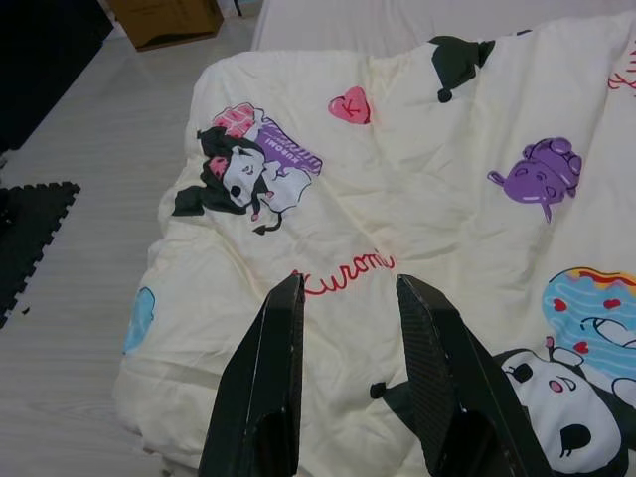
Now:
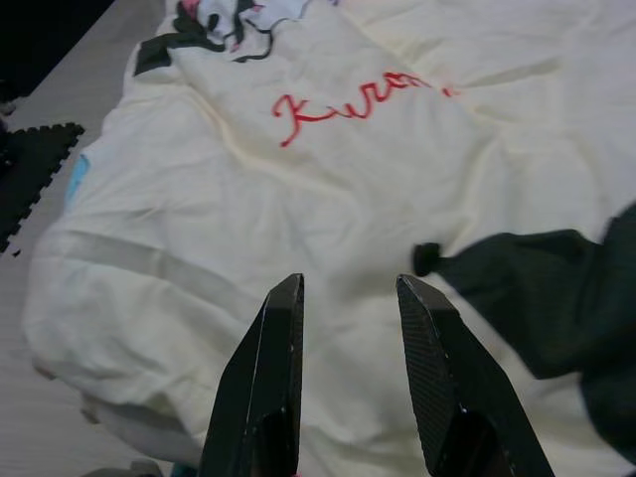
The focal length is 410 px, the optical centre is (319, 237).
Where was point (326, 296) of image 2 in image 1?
[328, 414]
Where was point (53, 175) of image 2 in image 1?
[53, 233]
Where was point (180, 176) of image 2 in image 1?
[231, 324]
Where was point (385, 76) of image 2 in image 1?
[354, 260]
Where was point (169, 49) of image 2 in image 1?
[204, 207]
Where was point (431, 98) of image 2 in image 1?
[382, 277]
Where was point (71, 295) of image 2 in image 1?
[169, 404]
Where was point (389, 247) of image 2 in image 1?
[359, 386]
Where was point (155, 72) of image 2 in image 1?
[191, 217]
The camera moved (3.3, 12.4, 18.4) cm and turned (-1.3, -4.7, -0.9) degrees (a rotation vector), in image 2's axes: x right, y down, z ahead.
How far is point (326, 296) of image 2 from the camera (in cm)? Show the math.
In image 1: (328, 414)
Lens distortion: small
Corrected for the turn = (328, 414) rotated by (1.3, 4.7, 0.9) degrees = (359, 404)
Shift in y = 404 - 296 = 108 px
Pixels from centre = 404 - 237 = 167 px
Depth = (focal length * move down - pixels from centre * move ahead) / shift = (410 * 12.4 - 167 * 18.4) / 108 = (5084 - 3072.8) / 108 = 2011.2 / 108 = 18.6 cm
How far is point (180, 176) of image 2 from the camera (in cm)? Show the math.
In image 1: (231, 324)
Lens distortion: small
Corrected for the turn = (231, 324) rotated by (1.3, 4.7, 0.9) degrees = (265, 312)
Shift in y = 312 - 176 = 136 px
Pixels from centre = 312 - 237 = 75 px
Depth = (focal length * move down - pixels from centre * move ahead) / shift = (410 * 12.4 - 75 * 18.4) / 136 = (5084 - 1380) / 136 = 3704 / 136 = 27.2 cm
